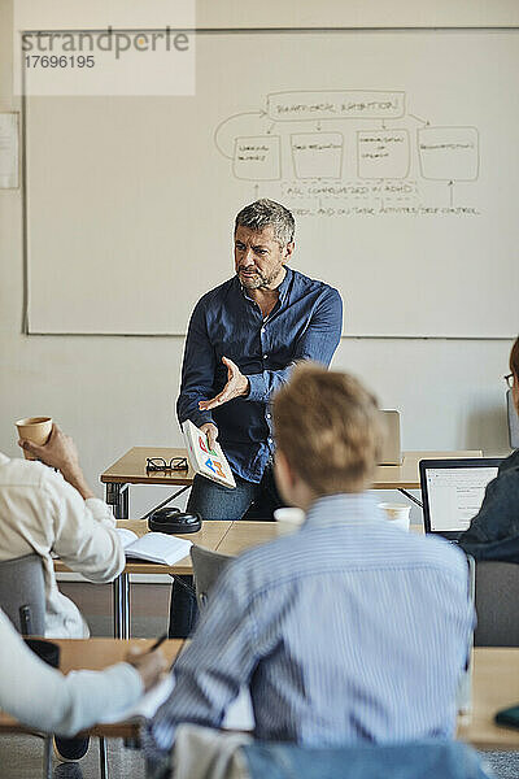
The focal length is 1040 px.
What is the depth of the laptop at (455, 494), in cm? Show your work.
Edge pixels: (456, 458), (456, 542)
True size ~ 24.7 cm
Size in pixels = 542 - 458 = 84 px
Depth = focal length * true size / size in pixels = 1040 * 24.7 / 84 = 305.8 cm
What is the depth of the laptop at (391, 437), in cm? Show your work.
Edge pixels: (391, 409), (391, 466)
True size ~ 22.2 cm
Size in pixels = 466 - 409 = 57 px
Depth = focal length * true size / size in pixels = 1040 * 22.2 / 57 = 405.1 cm
